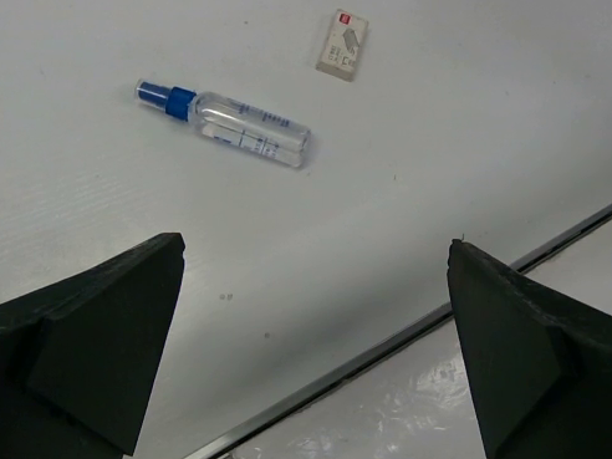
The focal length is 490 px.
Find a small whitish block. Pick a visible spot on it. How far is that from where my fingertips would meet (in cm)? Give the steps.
Where the fingertips would meet: pixel (312, 248), depth ≈ 14.9 cm
Small whitish block: pixel (338, 57), depth ≈ 39.9 cm
Ahead = object depth - fingertip depth = 39.9 - 14.9 = 25.0 cm
Right of the fingertips ≈ 1.2 cm
Down from the fingertips ≈ -12.7 cm
Total distance = sqrt(ahead^2 + right^2 + down^2) = sqrt(25.0^2 + 1.2^2 + (-12.7)^2) = 28.1 cm
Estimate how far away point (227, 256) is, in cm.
35.6
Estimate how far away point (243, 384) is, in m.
0.340
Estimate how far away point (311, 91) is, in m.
0.402
